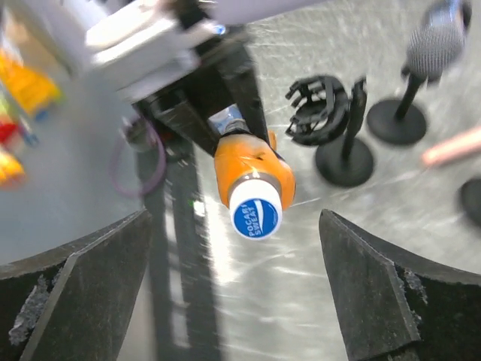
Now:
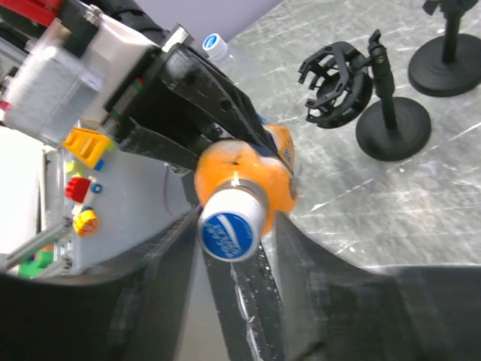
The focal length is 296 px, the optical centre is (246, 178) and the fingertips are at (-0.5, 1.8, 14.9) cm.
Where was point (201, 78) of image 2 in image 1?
[250, 77]
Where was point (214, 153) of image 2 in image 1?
[239, 144]
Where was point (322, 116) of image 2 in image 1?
[301, 133]
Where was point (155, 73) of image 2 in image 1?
[214, 61]
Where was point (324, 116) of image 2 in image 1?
[302, 135]
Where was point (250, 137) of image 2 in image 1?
[264, 137]
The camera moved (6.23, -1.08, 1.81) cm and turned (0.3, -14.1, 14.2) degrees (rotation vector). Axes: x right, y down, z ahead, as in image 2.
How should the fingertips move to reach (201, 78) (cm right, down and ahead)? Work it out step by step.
Same point in image 1: (250, 77)
Lens distortion: small
With the camera's turn undone = (250, 77) rotated by (-0.3, 14.1, -14.2) degrees = (298, 69)
Shift in x = 298 − 201 = 97 px
Pixels from centre = 298 − 246 = 52 px
Depth = (focal length × move right − pixels from centre × move ahead) ÷ shift = (296 × 6.23 − 52 × 1.81) ÷ 97 = (1844.08 − 94.12) ÷ 97 = 1749.96 ÷ 97 = 18.0 cm
Right of the camera = (x − centre x) × depth ÷ focal length = (201 − 246) × 18.0 ÷ 296 = -2.7 cm
Down from the camera = (y − centre y) × depth ÷ focal length = (78 − 178) × 18.0 ÷ 296 = -6.1 cm
Offset = (right, down, depth) − fingertips = (-2.7, -6.1, 18.0) − (-0.5, 1.8, 14.9) = (-2.2, -7.9, 3.1) cm
Between the fingers? no
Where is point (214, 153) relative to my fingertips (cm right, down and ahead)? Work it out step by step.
Same point in image 1: (239, 144)
Lens distortion: small
With the camera's turn undone = (239, 144) rotated by (-0.3, 14.1, -14.2) degrees = (304, 139)
Shift in x = 304 − 214 = 90 px
Pixels from centre = 304 − 246 = 58 px
Depth = (focal length × move right − pixels from centre × move ahead) ÷ shift = (296 × 6.23 − 58 × 1.81) ÷ 90 = (1844.08 − 104.98) ÷ 90 = 1739.1 ÷ 90 = 19.3 cm
Right of the camera = (x − centre x) × depth ÷ focal length = (214 − 246) × 19.3 ÷ 296 = -2.1 cm
Down from the camera = (y − centre y) × depth ÷ focal length = (153 − 178) × 19.3 ÷ 296 = -1.6 cm
Offset = (right, down, depth) − fingertips = (-2.1, -1.6, 19.3) − (-0.5, 1.8, 14.9) = (-1.6, -3.4, 4.4) cm
Between the fingers? no
